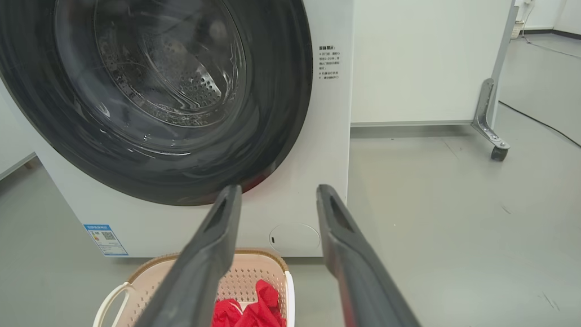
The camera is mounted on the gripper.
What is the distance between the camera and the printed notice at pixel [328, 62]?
I'd estimate 41.4 cm.
